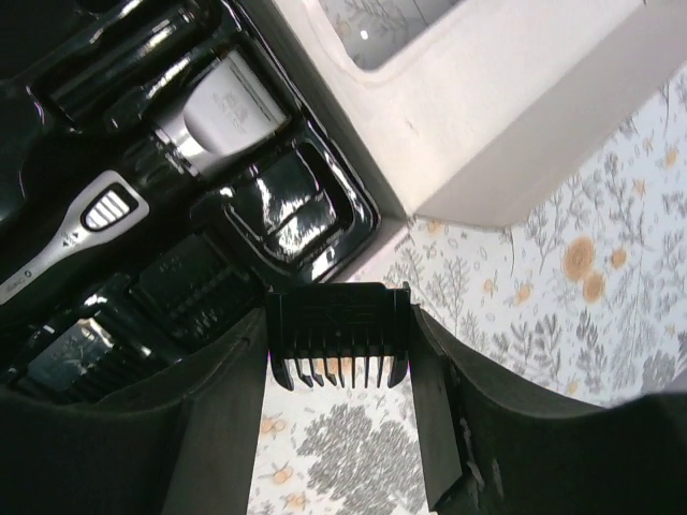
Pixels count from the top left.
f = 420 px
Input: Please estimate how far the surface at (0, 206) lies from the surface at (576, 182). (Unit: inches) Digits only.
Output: 15
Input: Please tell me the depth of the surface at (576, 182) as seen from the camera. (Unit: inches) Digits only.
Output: 14
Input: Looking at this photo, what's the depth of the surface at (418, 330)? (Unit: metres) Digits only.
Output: 0.12
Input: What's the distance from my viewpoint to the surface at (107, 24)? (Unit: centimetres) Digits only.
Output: 16
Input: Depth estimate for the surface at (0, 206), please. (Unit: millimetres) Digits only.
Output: 163
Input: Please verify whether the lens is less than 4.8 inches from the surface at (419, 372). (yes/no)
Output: Yes
